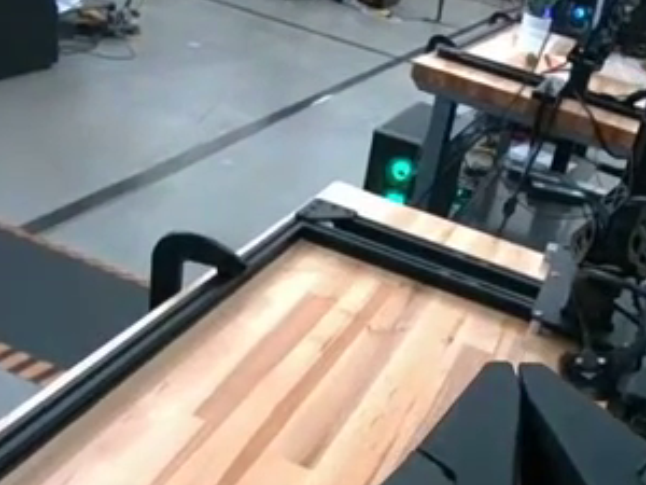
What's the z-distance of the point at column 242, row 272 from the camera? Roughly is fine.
Depth: 0.8 metres.
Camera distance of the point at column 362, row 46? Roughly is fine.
About 5.4 metres.
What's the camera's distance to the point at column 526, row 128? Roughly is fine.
1.8 metres from the camera.
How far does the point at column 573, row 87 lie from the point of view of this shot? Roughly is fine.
Close to 1.8 metres.
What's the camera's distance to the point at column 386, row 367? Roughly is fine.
That's 0.7 metres.
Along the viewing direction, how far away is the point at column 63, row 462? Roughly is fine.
About 0.6 metres.
